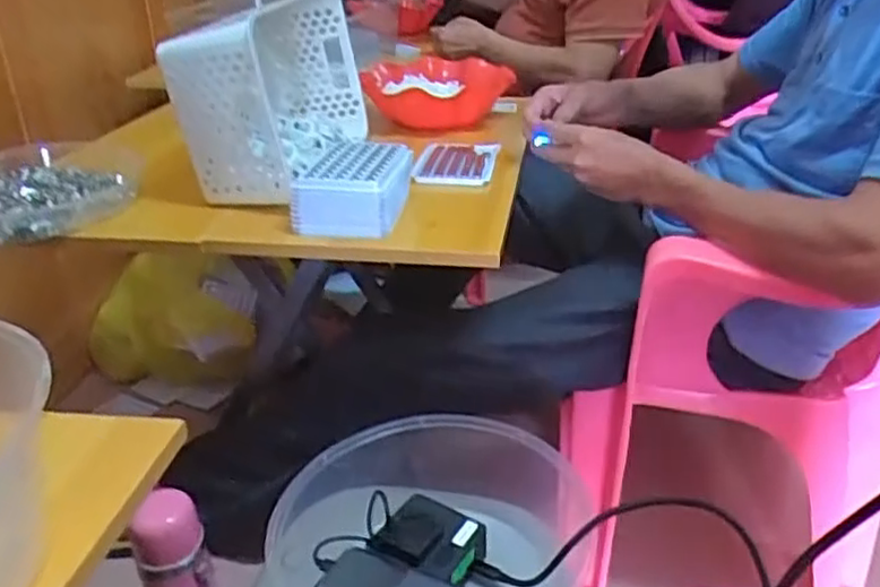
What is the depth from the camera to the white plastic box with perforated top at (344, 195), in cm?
77.7
